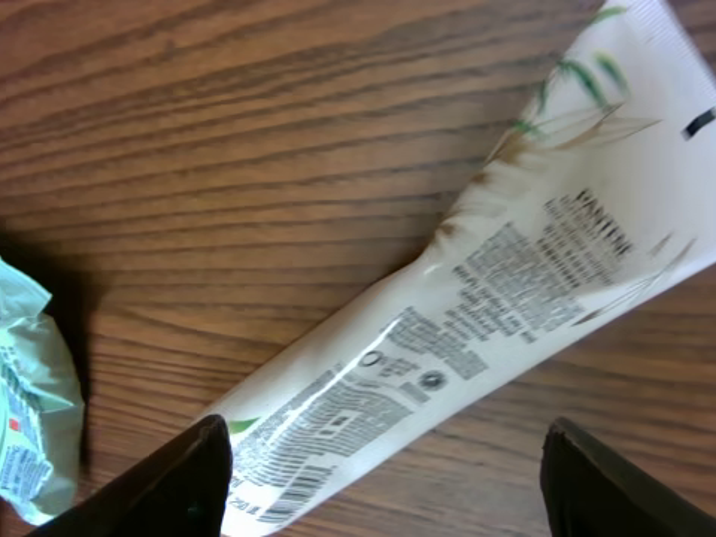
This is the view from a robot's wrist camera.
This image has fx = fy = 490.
Please tell me the depth of pixel <151, 79> as seen from the camera. (in centimetres) Digits only.
Answer:
18.2
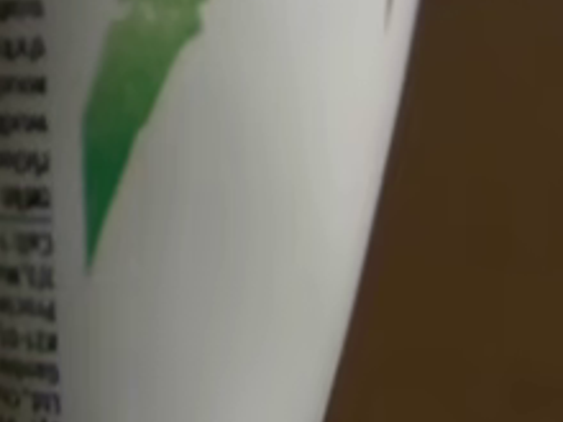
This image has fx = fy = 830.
Please tell me the depth of pixel <31, 274> as seen from the camera. (in centimetres) Digits only.
Answer:
5.5
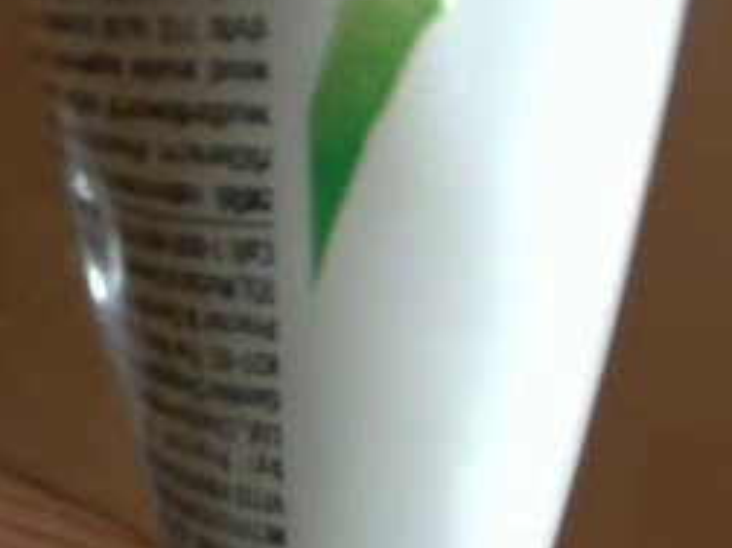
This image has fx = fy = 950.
Please tell me the depth of pixel <514, 16> as seen from the camera. (in centimetres) Digits only.
Answer:
5.4
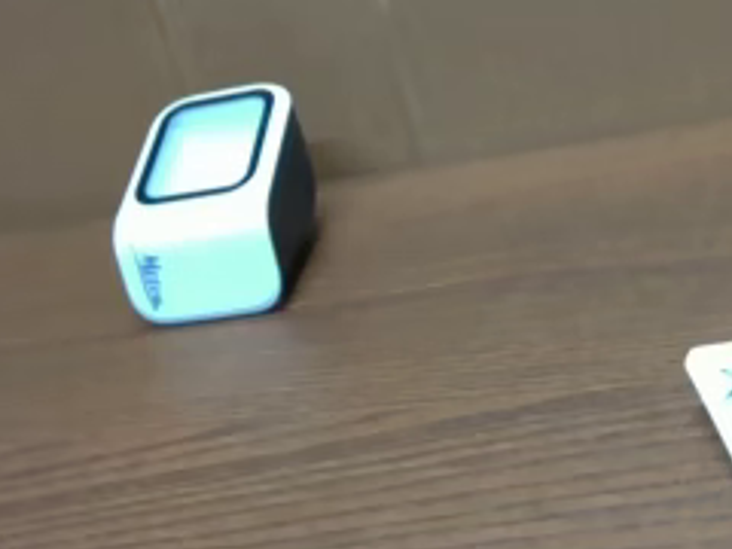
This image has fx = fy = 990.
Please tell me the depth of pixel <141, 477> as seen from the camera. (in centimetres) Digits only.
Answer:
44.8
